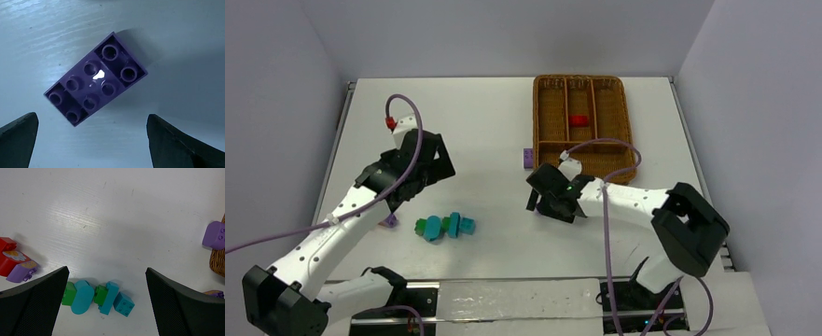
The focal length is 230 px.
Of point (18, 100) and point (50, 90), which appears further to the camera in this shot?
point (18, 100)

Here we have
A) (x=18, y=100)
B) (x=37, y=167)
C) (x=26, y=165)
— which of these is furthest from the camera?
(x=37, y=167)

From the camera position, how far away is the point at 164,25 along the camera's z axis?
138 mm

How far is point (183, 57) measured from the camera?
143 mm

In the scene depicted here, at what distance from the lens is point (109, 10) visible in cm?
14.1

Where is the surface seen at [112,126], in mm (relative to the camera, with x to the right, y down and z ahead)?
(0, 32, 170)

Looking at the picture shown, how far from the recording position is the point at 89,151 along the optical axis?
0.183 meters

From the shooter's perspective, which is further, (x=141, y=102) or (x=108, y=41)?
(x=141, y=102)

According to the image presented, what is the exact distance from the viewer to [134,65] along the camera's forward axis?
0.435 feet

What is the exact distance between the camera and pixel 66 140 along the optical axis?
0.184m

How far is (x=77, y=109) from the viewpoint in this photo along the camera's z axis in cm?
14.8

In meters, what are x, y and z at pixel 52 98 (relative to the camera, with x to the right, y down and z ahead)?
(-0.040, 0.010, 0.148)

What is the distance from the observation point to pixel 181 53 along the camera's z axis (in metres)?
0.142

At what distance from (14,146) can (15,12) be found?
9.3 cm

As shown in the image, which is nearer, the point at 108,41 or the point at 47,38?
the point at 108,41

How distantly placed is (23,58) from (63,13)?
0.046 metres

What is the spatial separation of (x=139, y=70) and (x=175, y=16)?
0.038 meters

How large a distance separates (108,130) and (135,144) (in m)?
0.024

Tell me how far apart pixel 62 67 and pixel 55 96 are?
0.077 feet

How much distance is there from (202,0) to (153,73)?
50mm

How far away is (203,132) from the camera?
15.8 cm

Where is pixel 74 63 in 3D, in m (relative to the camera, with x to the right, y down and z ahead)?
(-0.027, -0.014, 0.158)

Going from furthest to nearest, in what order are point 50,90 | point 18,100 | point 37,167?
point 37,167, point 18,100, point 50,90
